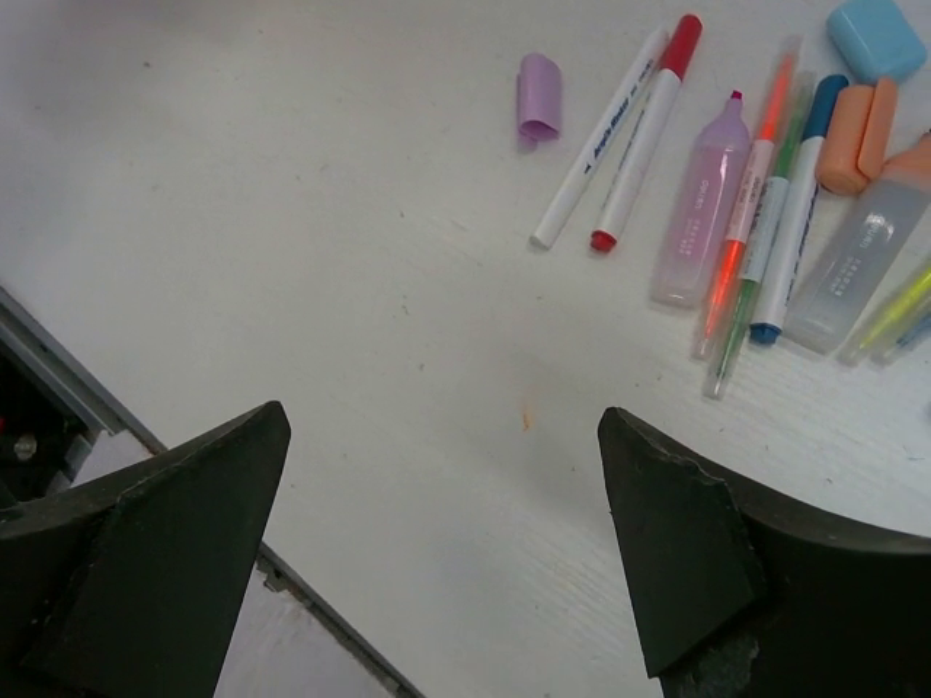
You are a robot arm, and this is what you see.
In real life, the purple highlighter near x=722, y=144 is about 10cm long.
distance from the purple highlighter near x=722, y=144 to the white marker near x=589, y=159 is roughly 6cm
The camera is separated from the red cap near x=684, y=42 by 28cm.
